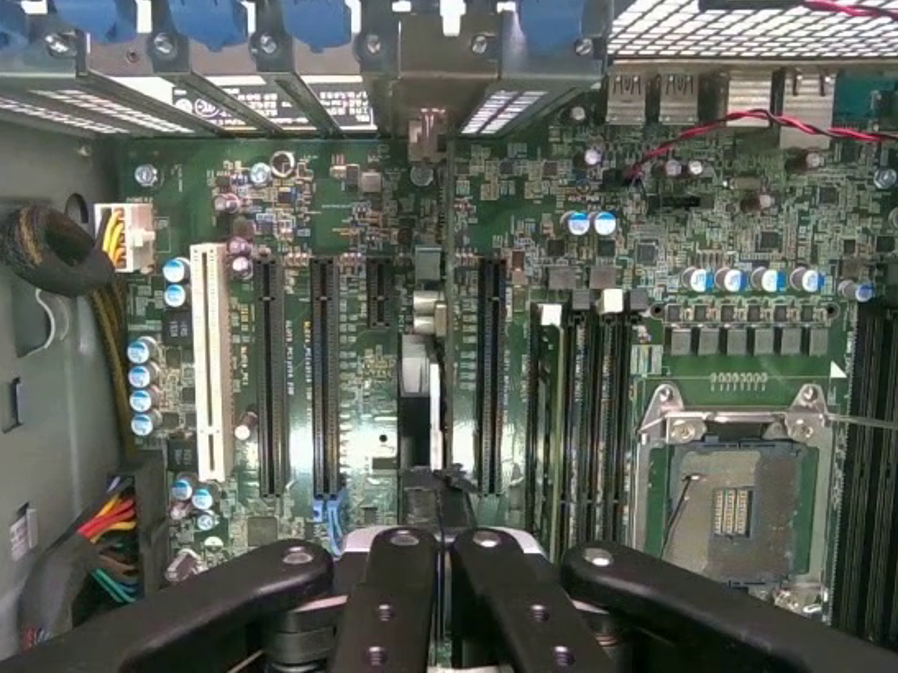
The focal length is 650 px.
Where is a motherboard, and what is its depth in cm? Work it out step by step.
Location: (600, 337)
Endpoints: (128, 312), (853, 373)
Size in pixels = √((853 - 128)² + (373 - 312)²) = 728 px
Physical size ≈ 27.4 cm
Depth = focal length × physical size / size in pixels = 650 × 27.4 / 728 = 24.5 cm
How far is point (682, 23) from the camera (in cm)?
15.8
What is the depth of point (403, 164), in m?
0.235
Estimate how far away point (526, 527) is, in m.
0.247
